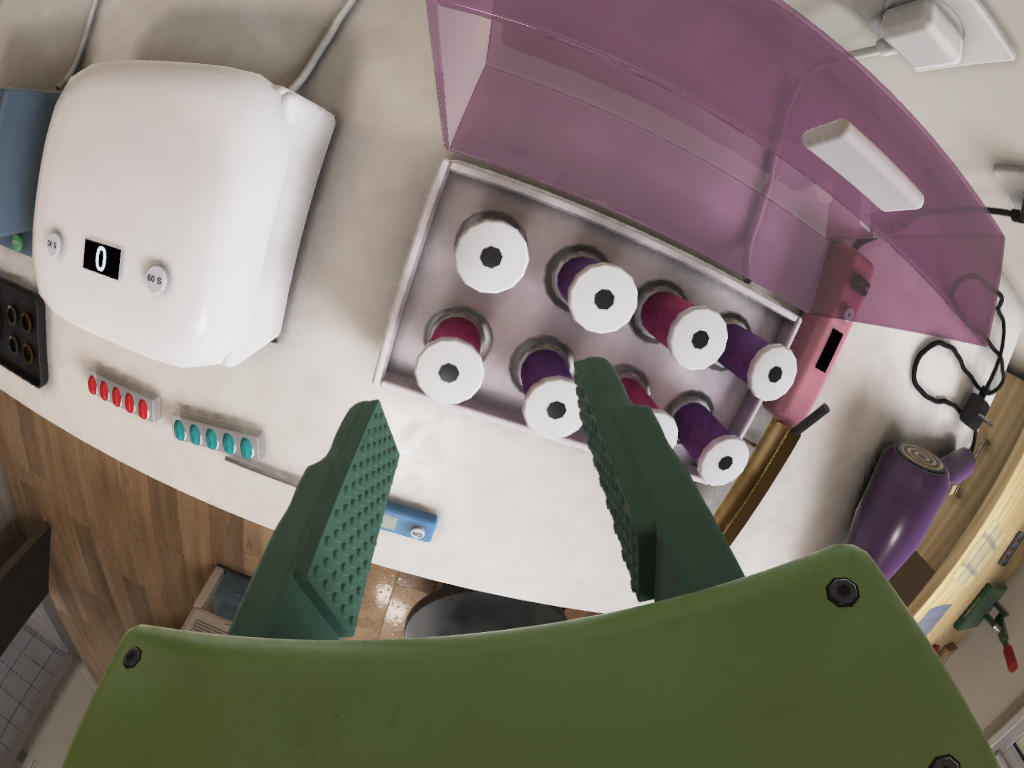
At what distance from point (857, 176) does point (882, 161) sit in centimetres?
1.1

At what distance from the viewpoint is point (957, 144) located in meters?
0.196

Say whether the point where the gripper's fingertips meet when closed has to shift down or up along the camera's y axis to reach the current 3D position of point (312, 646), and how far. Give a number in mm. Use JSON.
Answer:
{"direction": "down", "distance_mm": 27}

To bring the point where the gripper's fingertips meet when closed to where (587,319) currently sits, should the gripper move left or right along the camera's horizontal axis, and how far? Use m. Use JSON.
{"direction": "right", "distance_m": 0.044}

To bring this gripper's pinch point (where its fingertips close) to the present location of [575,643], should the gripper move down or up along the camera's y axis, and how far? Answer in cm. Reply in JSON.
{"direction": "down", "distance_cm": 2.2}

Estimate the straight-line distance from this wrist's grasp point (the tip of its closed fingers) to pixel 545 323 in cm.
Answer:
12.8

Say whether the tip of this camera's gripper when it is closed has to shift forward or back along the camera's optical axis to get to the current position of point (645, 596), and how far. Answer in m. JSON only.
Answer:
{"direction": "back", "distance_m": 0.067}

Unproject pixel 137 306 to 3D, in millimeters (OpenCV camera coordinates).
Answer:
(-210, -43, 191)

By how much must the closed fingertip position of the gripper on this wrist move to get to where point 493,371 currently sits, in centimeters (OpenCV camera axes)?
(-0.1, -1.2, 12.8)

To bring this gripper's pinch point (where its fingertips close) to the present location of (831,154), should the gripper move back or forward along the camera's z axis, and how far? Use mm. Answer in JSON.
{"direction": "back", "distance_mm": 58}

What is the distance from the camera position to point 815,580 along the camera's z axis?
3.9 centimetres

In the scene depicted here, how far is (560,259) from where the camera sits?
0.248 meters

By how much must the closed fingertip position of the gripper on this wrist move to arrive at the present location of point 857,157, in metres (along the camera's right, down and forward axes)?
(0.098, -0.063, -0.064)

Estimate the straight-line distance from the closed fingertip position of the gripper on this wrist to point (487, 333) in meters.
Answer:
0.124

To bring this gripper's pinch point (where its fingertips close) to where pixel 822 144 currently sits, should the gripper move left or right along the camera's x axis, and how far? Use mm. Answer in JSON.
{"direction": "right", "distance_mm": 90}

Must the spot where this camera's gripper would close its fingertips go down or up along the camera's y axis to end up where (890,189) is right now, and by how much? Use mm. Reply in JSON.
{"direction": "up", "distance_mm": 58}

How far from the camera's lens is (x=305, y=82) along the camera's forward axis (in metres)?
0.233

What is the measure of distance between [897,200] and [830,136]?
32 millimetres

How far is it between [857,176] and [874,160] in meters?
0.011

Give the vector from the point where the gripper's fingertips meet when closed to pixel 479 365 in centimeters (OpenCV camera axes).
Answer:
(-0.5, -1.3, 6.3)
